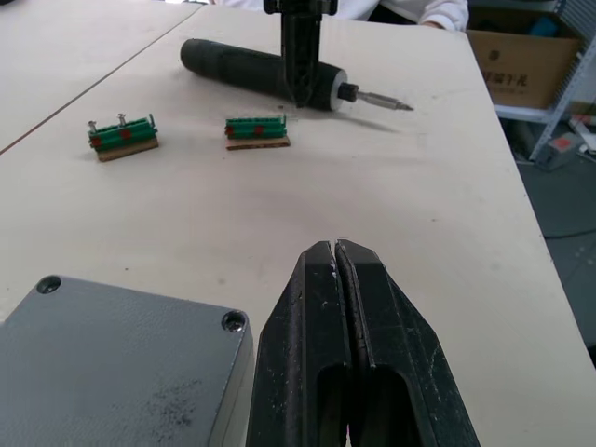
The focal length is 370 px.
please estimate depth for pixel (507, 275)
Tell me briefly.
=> Roughly 209 millimetres from the viewpoint.
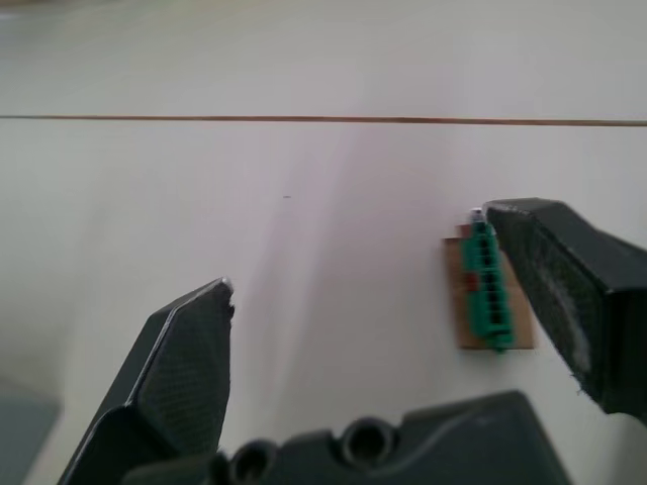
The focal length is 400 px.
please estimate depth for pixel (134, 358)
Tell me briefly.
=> Roughly 71 millimetres from the viewpoint.
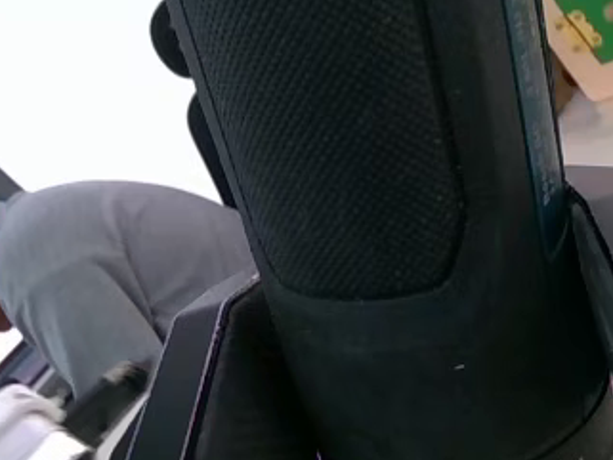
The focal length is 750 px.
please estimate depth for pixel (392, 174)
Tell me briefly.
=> Roughly 63 millimetres from the viewpoint.
